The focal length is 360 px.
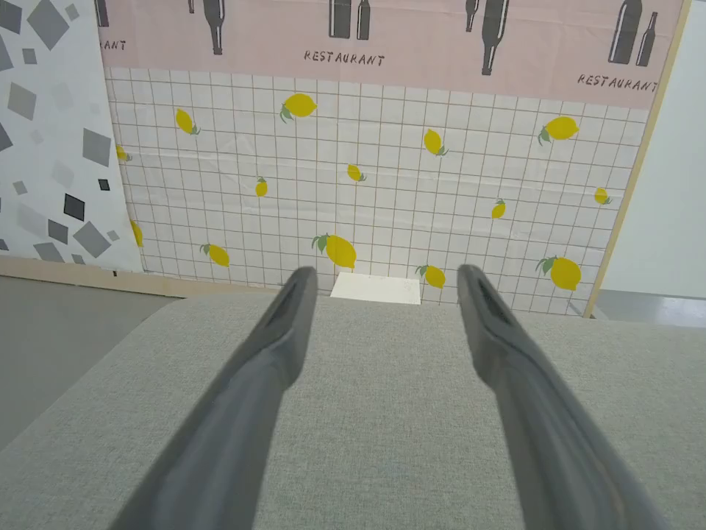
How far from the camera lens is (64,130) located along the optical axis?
0.91 metres

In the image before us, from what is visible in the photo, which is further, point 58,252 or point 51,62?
point 58,252

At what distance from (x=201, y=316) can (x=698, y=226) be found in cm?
130.6

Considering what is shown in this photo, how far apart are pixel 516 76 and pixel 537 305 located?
1.850 feet

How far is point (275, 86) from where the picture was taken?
0.80 metres

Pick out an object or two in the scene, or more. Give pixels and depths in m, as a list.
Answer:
- tiled lemon-print wall panel [375, 176]: 0.863 m

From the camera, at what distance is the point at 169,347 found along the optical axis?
0.38 m

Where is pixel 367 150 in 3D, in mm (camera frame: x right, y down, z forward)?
(32, -269, 839)

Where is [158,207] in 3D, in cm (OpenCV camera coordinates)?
(-51.4, -15.4, 97.2)

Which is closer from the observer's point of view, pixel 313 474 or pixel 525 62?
pixel 313 474

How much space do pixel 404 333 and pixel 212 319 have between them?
0.22 metres

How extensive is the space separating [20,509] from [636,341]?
0.56m

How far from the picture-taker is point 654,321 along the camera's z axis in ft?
3.29

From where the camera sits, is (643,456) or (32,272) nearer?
(643,456)

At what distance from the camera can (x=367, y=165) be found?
85.4 cm

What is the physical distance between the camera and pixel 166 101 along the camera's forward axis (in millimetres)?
847

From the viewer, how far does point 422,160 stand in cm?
83.2

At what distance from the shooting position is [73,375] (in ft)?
2.75
